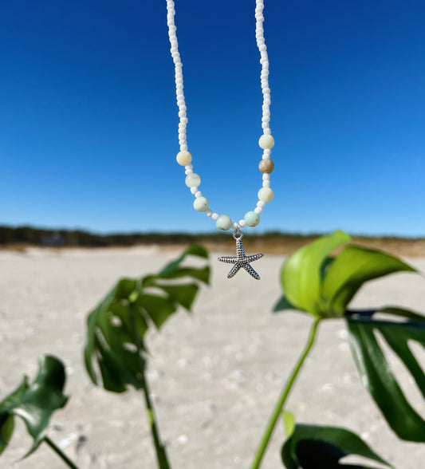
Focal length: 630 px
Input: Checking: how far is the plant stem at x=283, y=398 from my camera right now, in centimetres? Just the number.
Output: 53.0
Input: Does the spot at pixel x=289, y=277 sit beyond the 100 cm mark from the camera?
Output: no
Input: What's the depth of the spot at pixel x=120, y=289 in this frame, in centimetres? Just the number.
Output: 65.7
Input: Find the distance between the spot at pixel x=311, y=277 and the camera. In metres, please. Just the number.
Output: 0.554
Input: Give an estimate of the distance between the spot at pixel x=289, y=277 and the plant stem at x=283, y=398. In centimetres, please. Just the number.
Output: 10.6
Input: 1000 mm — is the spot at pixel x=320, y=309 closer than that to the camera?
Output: yes
